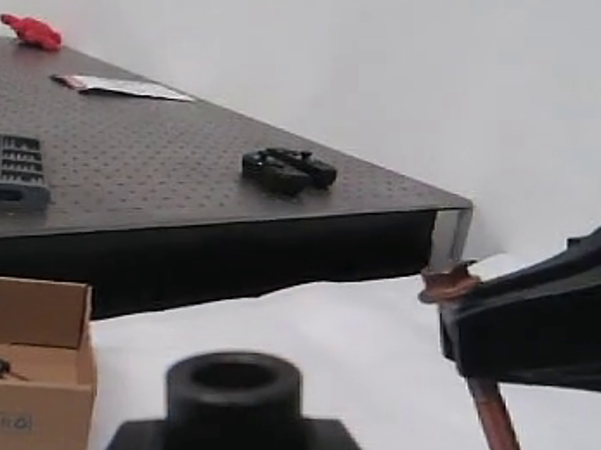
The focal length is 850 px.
**For this image, is the surface at 281,45 less than 200 centimetres away from the camera?
a) No
b) Yes**
b

**What's the distance from my viewpoint to the surface at 201,59?
a) 91.6 centimetres
b) 144.7 centimetres
c) 58.0 centimetres
d) 36.7 centimetres**
b

**In this picture, how far from the camera is the surface at 297,115?
a) 128.6 centimetres
b) 231.1 centimetres
c) 415.2 centimetres**
a

**Determine whether the surface at 324,224 is positioned farther from the camera than the surface at 542,303.
a) Yes
b) No**
a

**How far off is the surface at 127,192 from whoever took this picture?
a) 82.2 centimetres
b) 164.8 centimetres**
a

**Please tell me the depth of the surface at 458,362 as seen from the camera.
a) 12.8 centimetres
b) 27.4 centimetres
c) 18.7 centimetres
d) 40.1 centimetres**
b

**Between the surface at 542,303 and the surface at 324,224, how far is it?
a) 28.9 centimetres
b) 132.2 centimetres
c) 61.8 centimetres**
c

**Distance, the surface at 297,115 to the surface at 281,45?
a) 19.2 centimetres
b) 6.1 centimetres
c) 10.8 centimetres**
c

